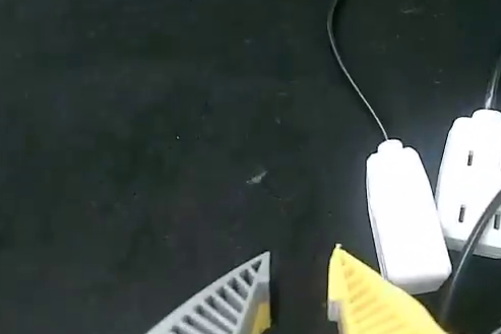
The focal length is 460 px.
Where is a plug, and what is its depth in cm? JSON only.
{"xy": [408, 237], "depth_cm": 14.7}
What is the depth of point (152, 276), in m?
0.178
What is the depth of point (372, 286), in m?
0.116
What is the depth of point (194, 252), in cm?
17.9
